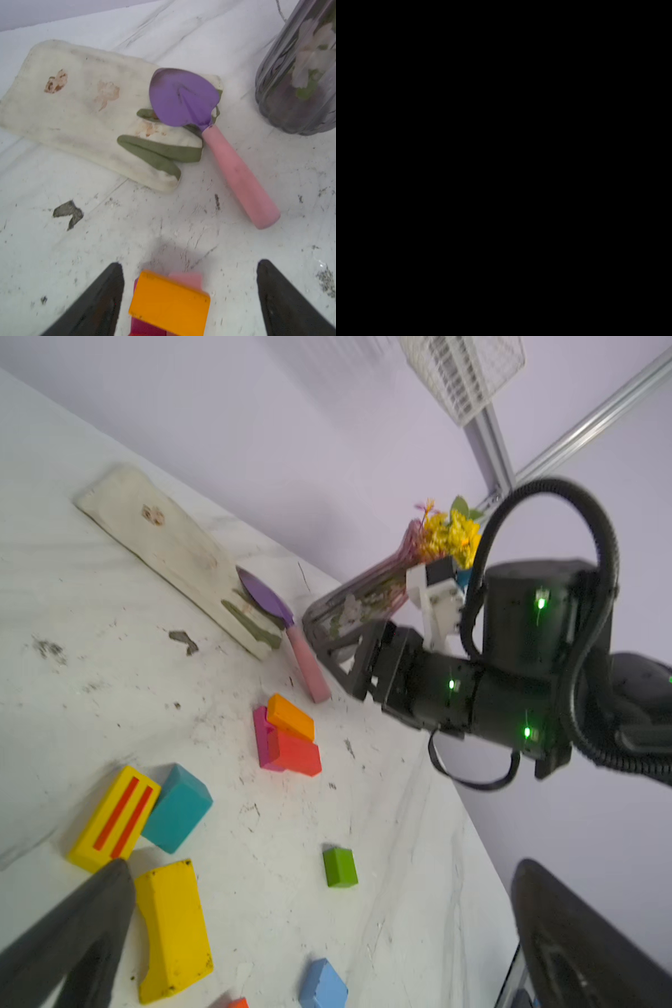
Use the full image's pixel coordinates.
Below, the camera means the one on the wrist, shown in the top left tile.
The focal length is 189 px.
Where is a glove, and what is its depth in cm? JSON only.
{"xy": [74, 116], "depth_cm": 22.2}
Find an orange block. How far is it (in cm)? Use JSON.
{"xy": [169, 302], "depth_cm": 14.3}
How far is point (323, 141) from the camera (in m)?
0.209
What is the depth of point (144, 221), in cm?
19.1
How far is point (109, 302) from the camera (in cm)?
8.0
